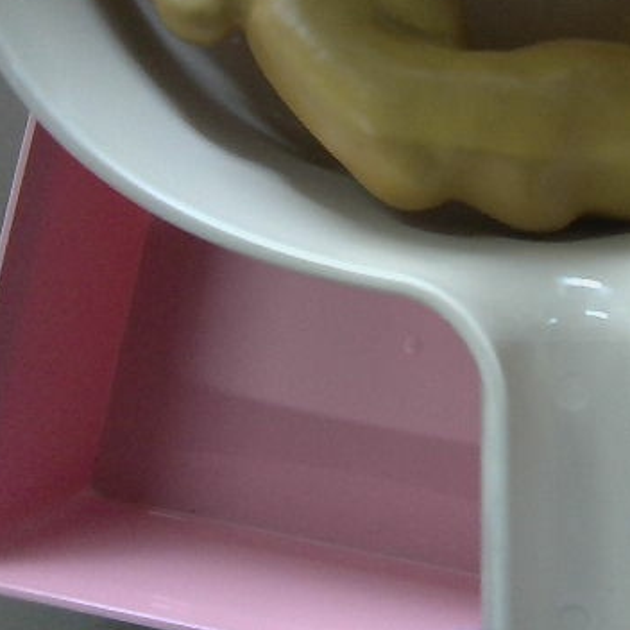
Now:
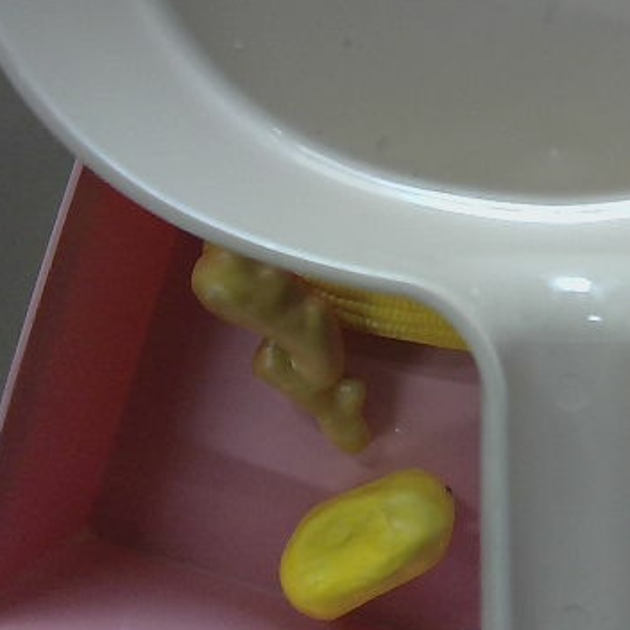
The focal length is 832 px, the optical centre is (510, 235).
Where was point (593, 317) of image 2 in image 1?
moved
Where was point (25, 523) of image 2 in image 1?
[26, 463]
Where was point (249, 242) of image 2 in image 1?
moved
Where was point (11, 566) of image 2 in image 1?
[13, 510]
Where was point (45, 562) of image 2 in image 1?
[51, 513]
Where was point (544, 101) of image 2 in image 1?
out of view
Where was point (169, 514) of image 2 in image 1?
[181, 463]
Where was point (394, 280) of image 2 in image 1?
moved
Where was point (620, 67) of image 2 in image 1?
out of view
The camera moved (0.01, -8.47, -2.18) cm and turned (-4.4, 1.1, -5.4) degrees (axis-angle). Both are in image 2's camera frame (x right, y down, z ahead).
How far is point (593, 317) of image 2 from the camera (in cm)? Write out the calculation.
In image 1: it moved, so can't triangulate
Depth ≈ 13.0 cm
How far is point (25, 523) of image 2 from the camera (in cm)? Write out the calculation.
In image 1: (26, 463)
Lens distortion: small
Without the rotation = (26, 463) rotated by (4.4, -1.1, 5.4) degrees = (-4, 351)
Disparity in y = 351 − 523 = -172 px
Pixels from centre = 351 − 235 = 116 px
Depth = (focal length × move down − pixels from centre × move ahead) ÷ disparity = (832 × (-8.47) − 116 × (-2.18)) ÷ (-172) = (-7047.04 − (-252.88)) ÷ (-172) = -6794.16 ÷ (-172) = 39.5 cm
